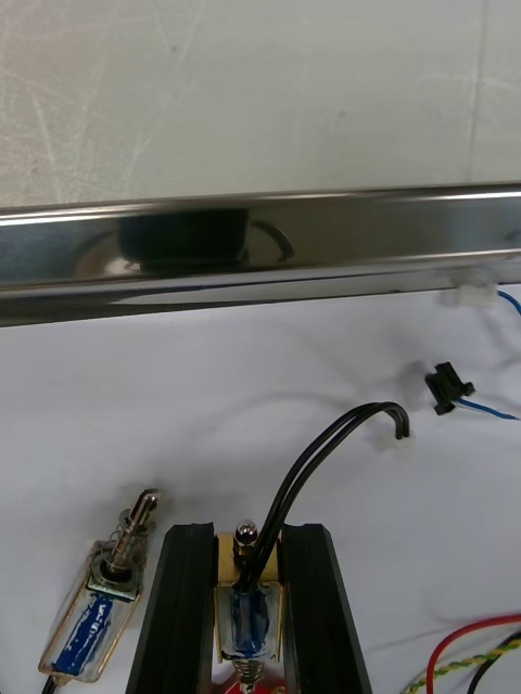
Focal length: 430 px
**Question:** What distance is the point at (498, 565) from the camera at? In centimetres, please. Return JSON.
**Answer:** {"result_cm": 14.2}

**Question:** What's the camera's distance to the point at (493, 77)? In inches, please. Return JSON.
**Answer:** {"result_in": 3.8}

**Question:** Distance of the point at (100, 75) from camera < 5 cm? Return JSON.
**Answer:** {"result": false}

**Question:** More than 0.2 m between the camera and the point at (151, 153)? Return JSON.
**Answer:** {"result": false}

